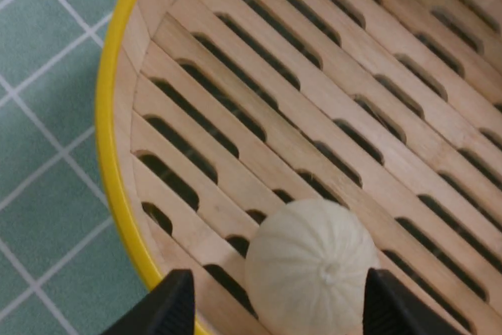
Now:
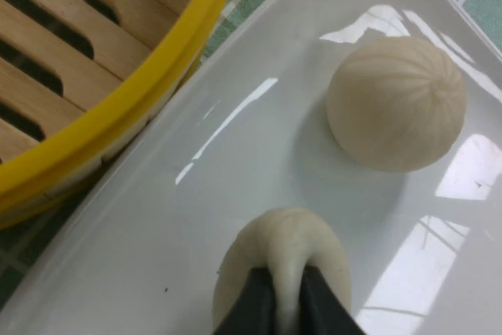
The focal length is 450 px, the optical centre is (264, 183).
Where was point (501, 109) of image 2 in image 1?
out of view
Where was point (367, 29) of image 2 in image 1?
out of view
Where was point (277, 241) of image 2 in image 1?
out of view
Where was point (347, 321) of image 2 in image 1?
on the gripper
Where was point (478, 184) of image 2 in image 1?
out of view
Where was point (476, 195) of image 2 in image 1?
out of view
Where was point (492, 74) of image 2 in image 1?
out of view
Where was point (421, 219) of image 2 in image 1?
out of view
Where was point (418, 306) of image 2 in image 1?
out of view
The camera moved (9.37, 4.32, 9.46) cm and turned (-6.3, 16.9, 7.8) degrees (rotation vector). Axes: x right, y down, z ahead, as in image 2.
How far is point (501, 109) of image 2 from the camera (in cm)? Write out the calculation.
Same point in image 1: out of view, so can't triangulate
Depth by eye ≈ 22.1 cm
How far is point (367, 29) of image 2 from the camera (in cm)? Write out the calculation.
Same point in image 1: out of view, so can't triangulate
Depth by eye ≈ 19.8 cm
